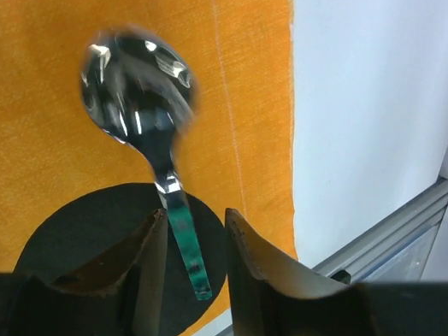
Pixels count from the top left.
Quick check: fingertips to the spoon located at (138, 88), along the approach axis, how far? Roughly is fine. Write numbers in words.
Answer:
one centimetre
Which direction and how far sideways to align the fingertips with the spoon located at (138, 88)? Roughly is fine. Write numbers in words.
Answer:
left by two centimetres
